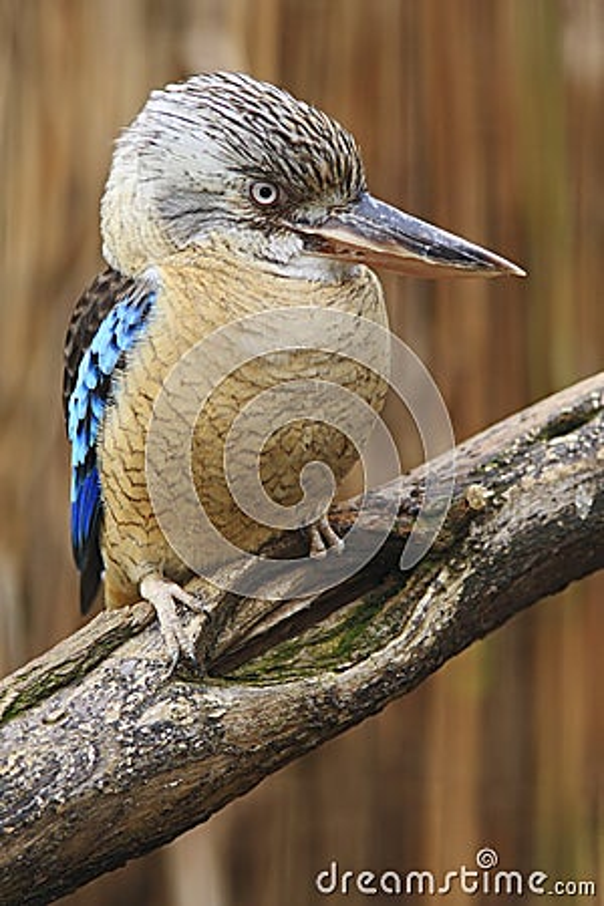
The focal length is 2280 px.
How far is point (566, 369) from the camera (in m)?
1.014
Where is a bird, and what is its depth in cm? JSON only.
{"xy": [204, 270], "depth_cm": 77.0}
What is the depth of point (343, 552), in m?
0.784
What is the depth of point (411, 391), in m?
0.992
